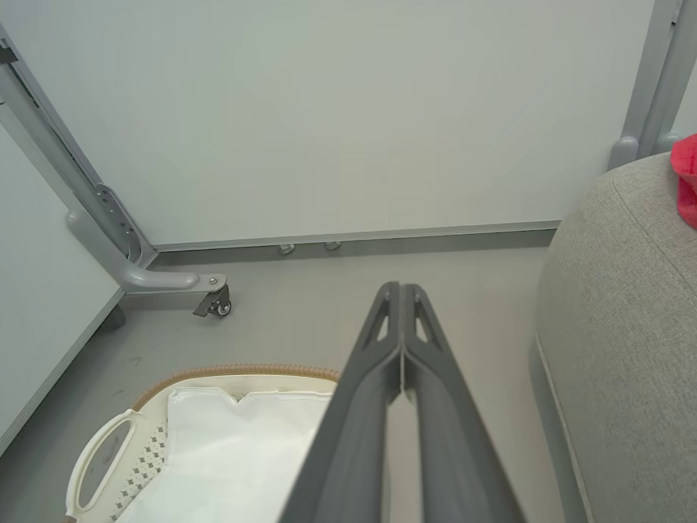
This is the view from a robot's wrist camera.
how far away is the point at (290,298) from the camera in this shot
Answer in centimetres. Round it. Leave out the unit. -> 77
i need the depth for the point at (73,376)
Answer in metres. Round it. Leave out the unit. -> 0.74
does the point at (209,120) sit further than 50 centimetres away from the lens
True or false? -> true
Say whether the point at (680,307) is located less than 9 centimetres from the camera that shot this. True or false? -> false
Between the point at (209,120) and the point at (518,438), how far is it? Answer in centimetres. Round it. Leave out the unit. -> 69
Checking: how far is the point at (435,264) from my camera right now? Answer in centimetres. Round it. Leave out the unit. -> 75
